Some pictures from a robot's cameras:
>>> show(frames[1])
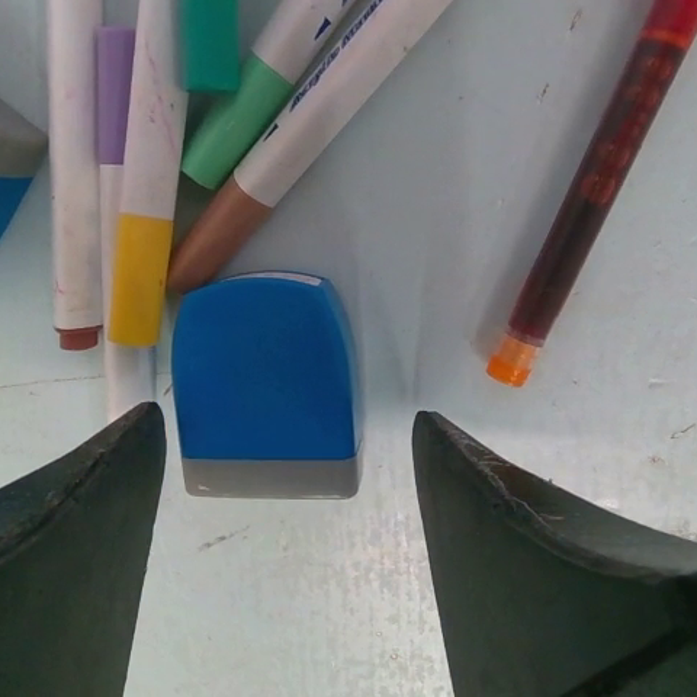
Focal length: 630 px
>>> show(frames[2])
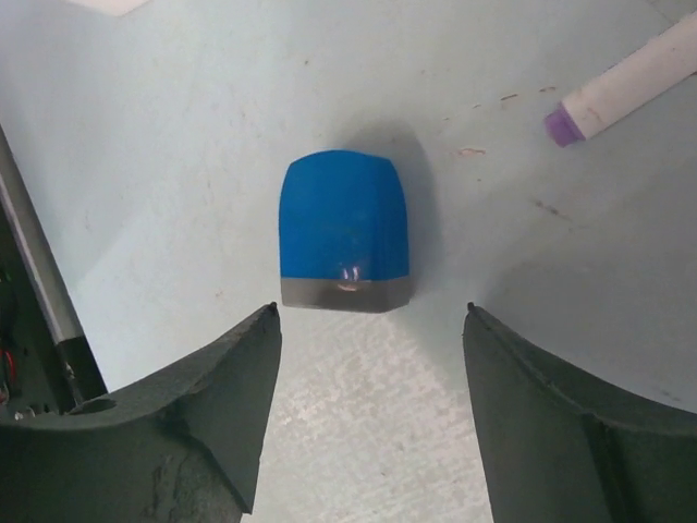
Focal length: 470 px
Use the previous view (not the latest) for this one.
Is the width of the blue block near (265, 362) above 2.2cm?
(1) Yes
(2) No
(1) Yes
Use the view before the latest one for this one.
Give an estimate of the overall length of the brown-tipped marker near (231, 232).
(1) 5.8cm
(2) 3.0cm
(2) 3.0cm
